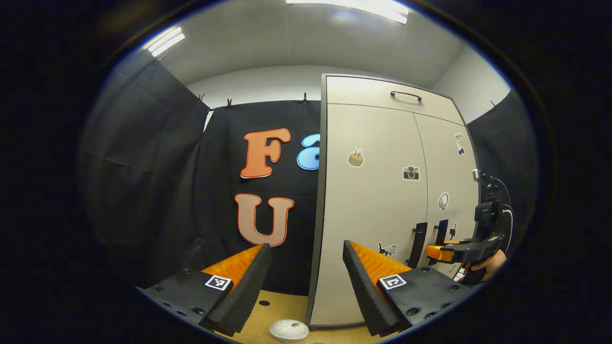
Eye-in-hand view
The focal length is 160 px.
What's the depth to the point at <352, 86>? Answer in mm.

385 mm.

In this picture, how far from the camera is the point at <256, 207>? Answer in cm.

72.5 cm.

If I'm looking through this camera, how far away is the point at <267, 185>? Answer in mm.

745 mm.

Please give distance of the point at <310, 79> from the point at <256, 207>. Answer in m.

1.618 m.

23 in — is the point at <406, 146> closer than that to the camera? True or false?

True.

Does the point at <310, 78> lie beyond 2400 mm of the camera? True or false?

False.

